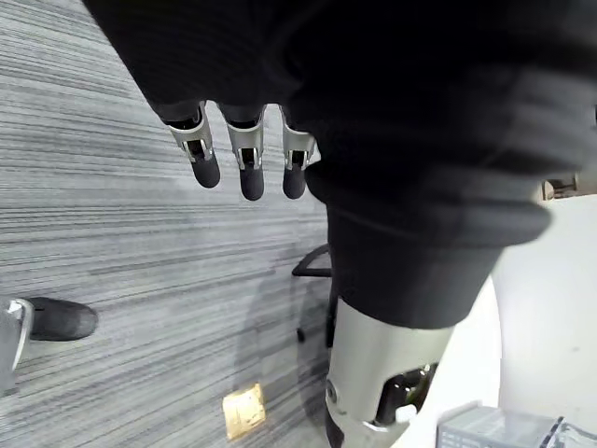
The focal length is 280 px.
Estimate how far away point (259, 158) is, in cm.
17.2
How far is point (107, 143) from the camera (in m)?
0.548
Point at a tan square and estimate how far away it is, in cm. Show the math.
Pixel: (243, 411)
Endpoints: (223, 414), (265, 407)
Apparent size = √((265 − 223)² + (414 − 407)²) = 43 px
True size ≈ 11.3 cm
Depth = focal length × true size ÷ apparent size = 280 × 11.3 ÷ 43 = 73.6 cm
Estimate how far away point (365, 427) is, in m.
0.083
